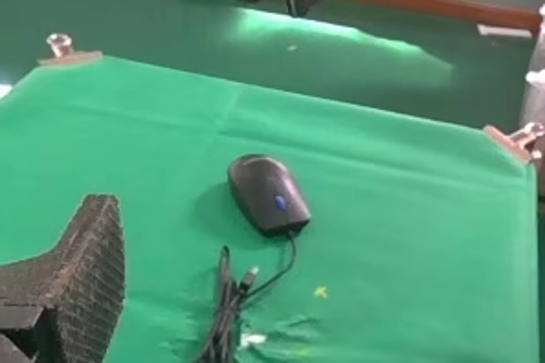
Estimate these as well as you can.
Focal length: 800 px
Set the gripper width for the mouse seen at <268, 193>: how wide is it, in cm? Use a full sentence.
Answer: Width-wise, the mouse seen at <268, 193> comes in at 6.0 cm.
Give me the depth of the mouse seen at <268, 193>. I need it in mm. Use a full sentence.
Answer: From the lens, the mouse seen at <268, 193> is about 742 mm away.
